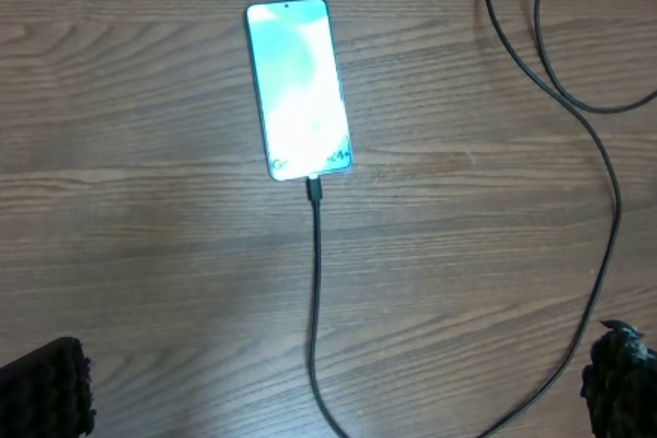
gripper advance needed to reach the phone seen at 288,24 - 0.388 m
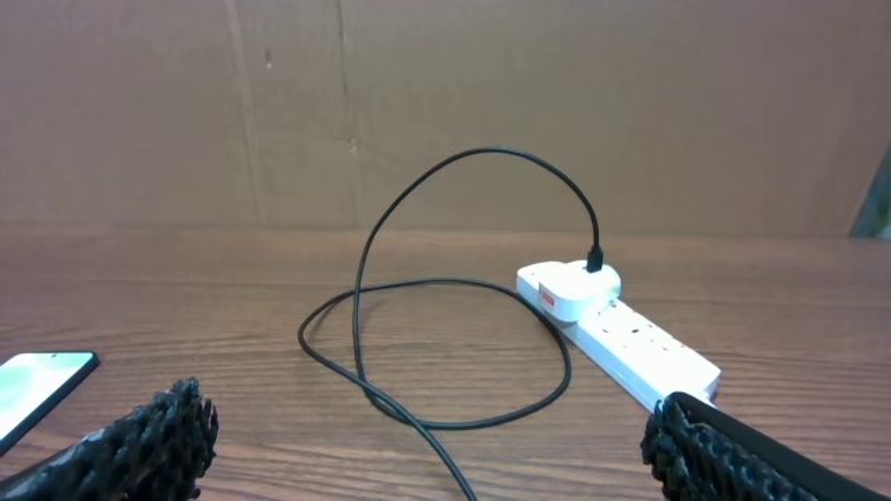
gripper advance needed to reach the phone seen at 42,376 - 0.217 m
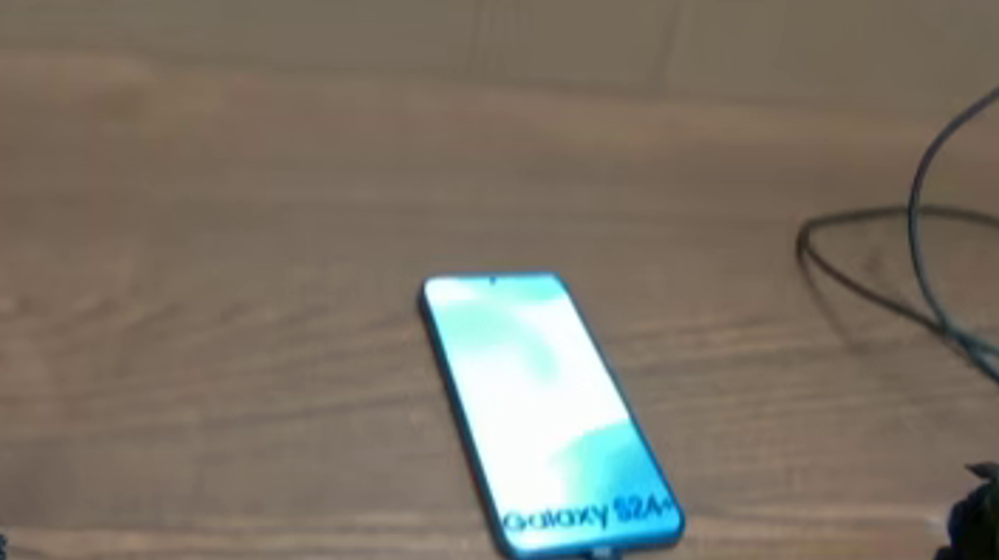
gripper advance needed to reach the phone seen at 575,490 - 0.206 m
